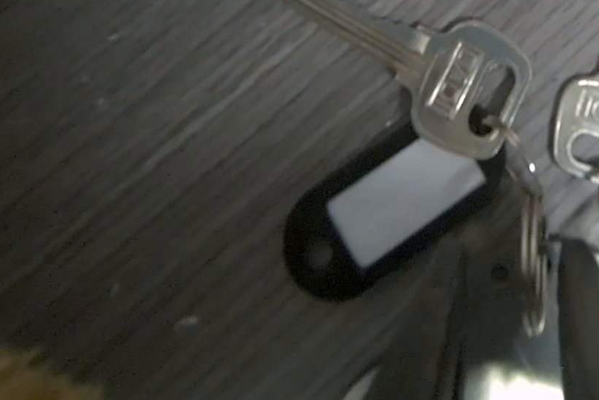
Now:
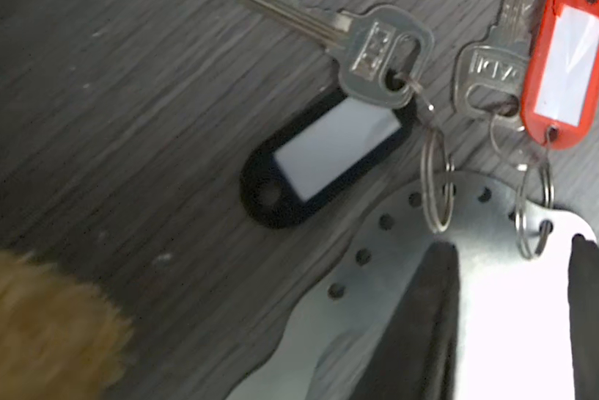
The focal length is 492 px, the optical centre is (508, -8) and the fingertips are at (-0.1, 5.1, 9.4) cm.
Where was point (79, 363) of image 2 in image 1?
out of view
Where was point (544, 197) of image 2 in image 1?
out of view
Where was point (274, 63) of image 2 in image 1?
[330, 87]
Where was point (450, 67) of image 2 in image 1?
[549, 107]
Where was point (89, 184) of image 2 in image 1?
[102, 225]
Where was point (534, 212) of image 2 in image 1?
out of view
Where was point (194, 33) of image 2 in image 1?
[233, 42]
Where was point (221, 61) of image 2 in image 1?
[265, 80]
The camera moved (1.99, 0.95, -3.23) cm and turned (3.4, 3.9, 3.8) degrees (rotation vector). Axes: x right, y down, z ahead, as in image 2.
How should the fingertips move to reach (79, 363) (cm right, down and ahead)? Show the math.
Same point in image 1: out of view, so can't triangulate
Depth by eye ≈ 8.0 cm
Right of the camera ≈ -7.0 cm
Down from the camera ≈ 5.7 cm
From the fingertips = (right, down, depth) − fingertips = (-7.0, 5.7, 8.0) − (-0.1, 5.1, 9.4) = (-6.9, 0.6, -1.4) cm
Would the fingertips close on that exact spot? no
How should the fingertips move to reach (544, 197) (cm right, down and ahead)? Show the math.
Same point in image 1: out of view, so can't triangulate
Depth by eye ≈ 14.0 cm
Right of the camera ≈ 1.0 cm
Down from the camera ≈ 5.5 cm
From the fingertips = (right, down, depth) − fingertips = (1.0, 5.5, 14.0) − (-0.1, 5.1, 9.4) = (1.1, 0.4, 4.6) cm
Would the fingertips close on that exact spot? no
